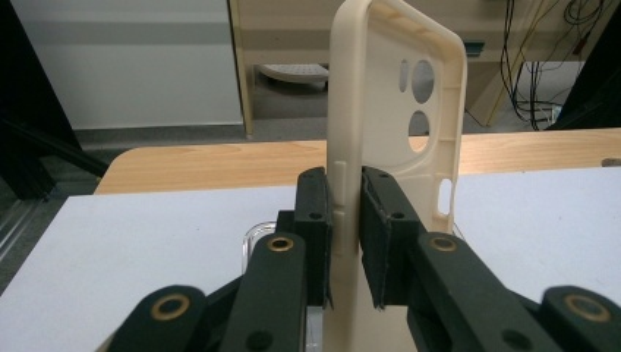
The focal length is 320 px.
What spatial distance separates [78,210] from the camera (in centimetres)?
24.7

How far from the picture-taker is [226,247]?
0.751 feet

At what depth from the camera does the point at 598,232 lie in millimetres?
249

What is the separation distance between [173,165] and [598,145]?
49.2 cm

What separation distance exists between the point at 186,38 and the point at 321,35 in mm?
496

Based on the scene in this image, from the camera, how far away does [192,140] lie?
1.361 metres

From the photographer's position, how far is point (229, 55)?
1.195m

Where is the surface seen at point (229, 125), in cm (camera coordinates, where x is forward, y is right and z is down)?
(139.9, -36.3, -22.1)

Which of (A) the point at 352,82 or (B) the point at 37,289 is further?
(B) the point at 37,289

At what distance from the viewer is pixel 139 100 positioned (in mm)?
1272

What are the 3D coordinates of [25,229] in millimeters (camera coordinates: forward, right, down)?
(1076, -976, 184)

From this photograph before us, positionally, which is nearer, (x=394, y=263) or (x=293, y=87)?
(x=394, y=263)

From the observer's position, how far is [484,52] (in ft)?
4.348

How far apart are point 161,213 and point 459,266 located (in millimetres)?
237

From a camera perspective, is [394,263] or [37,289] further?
[37,289]

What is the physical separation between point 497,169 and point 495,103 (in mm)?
1416

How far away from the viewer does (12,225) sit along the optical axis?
1.087 meters
